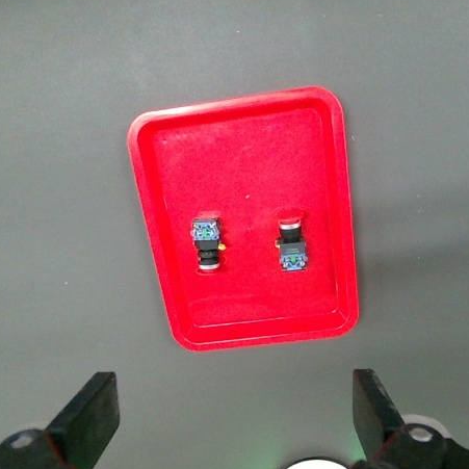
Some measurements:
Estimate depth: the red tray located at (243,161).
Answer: 528 millimetres.
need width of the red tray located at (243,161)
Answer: Looks like 271 millimetres.
